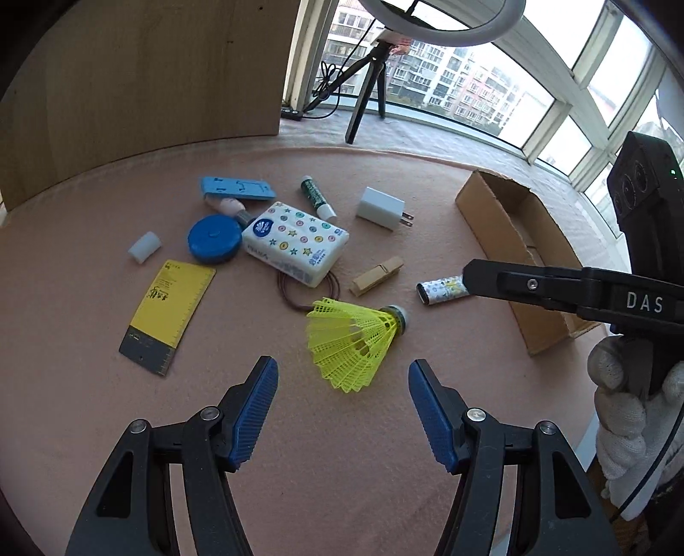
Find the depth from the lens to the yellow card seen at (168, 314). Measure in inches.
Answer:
Approximately 7.2 in.
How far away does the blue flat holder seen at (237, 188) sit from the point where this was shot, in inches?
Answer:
Approximately 9.8 in.
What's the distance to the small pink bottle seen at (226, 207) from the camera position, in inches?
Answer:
Approximately 9.3 in.
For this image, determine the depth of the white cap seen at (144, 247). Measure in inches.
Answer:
Approximately 7.7 in.
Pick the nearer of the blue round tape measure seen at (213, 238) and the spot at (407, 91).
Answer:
The blue round tape measure seen at (213, 238).
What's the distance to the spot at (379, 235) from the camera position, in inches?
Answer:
Approximately 11.4 in.
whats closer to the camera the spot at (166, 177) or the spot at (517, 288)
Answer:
The spot at (517, 288).
